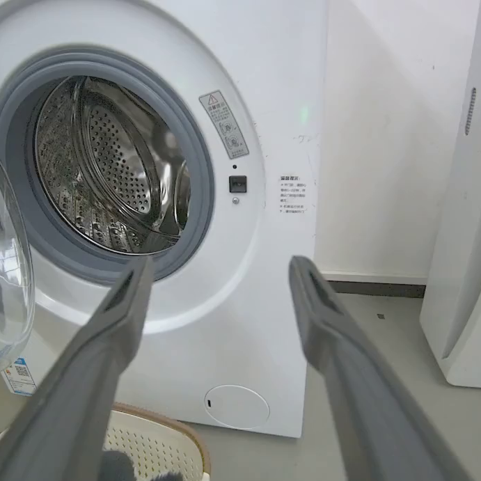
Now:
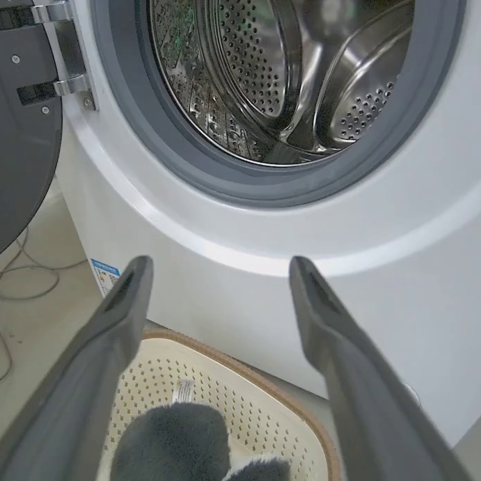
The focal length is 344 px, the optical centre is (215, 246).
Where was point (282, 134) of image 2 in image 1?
[155, 224]
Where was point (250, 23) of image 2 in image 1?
[116, 149]
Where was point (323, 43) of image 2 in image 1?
[170, 162]
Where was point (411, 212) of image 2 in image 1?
[219, 275]
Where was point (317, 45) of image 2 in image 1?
[166, 163]
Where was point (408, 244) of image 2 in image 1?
[223, 294]
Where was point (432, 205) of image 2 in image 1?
[229, 269]
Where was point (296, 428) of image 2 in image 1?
[180, 441]
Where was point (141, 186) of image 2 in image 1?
[39, 283]
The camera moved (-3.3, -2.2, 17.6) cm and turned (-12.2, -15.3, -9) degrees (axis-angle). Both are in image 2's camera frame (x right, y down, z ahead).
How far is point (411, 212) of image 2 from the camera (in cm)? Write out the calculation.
In image 1: (219, 275)
Lens distortion: small
Corrected for the turn = (219, 275) rotated by (12.2, 15.3, 9) degrees = (315, 209)
Disparity in x = 315 - 411 = -96 px
Pixels from centre = 315 - 215 = 100 px
Depth = (focal length * move right - pixels from centre * move ahead) / disparity = (344 * (-3.3) - 100 * 17.6) / (-96) = (-1135.2 - 1760) / (-96) = -2895.2 / (-96) = 30.2 cm
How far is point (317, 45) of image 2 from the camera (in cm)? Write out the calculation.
In image 1: (166, 163)
Lens distortion: small
Corrected for the turn = (166, 163) rotated by (12.2, 15.3, 9) degrees = (279, 80)
Disparity in x = 279 - 317 = -38 px
Pixels from centre = 279 - 215 = 64 px
Depth = (focal length * move right - pixels from centre * move ahead) / disparity = (344 * (-3.3) - 64 * 17.6) / (-38) = (-1135.2 - 1126.4) / (-38) = -2261.6 / (-38) = 59.5 cm
